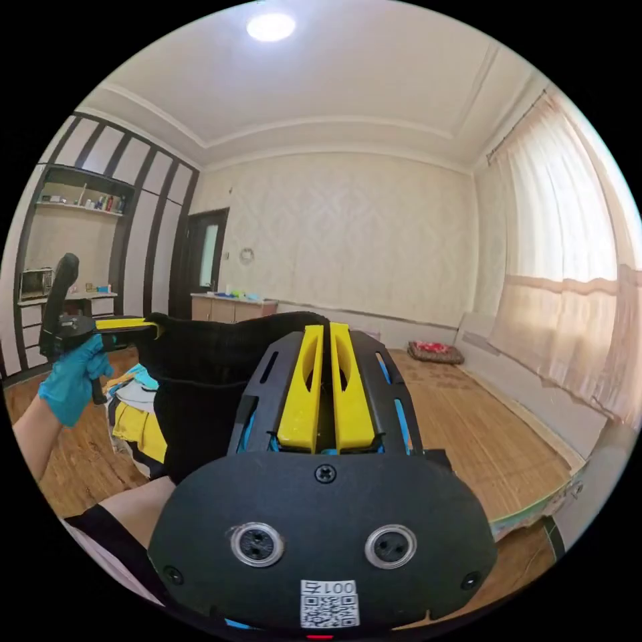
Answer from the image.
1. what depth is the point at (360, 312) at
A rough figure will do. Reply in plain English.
The distance between the lens and the point at (360, 312) is 2.4 m.
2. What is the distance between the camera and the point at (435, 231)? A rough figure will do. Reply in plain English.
Seen from the camera, the point at (435, 231) lies at a depth of 2.1 m.
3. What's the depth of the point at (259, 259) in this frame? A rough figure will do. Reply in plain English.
In this image, the depth of the point at (259, 259) is roughly 2.5 m.
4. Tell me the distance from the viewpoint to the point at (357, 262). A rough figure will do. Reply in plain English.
Measured from the camera, the point at (357, 262) is 2.3 m away.
